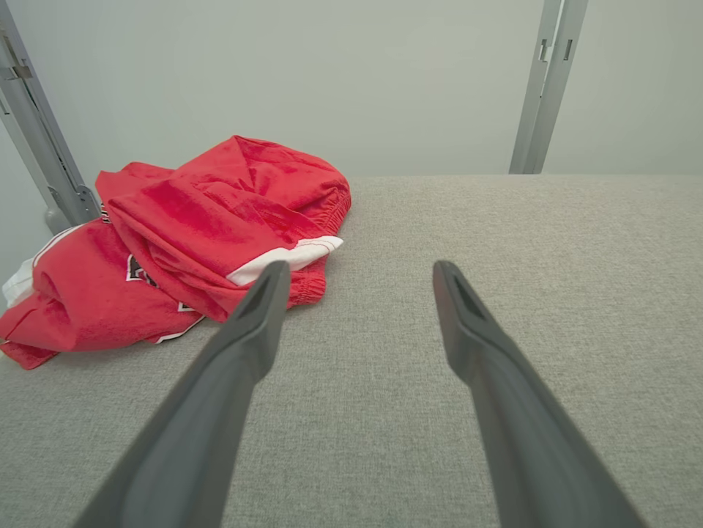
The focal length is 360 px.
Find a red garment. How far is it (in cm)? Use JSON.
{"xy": [140, 273], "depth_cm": 25.5}
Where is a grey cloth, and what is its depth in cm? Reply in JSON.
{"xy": [641, 273], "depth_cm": 28.4}
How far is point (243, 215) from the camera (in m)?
0.29
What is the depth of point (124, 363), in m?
0.24
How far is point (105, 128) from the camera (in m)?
0.75
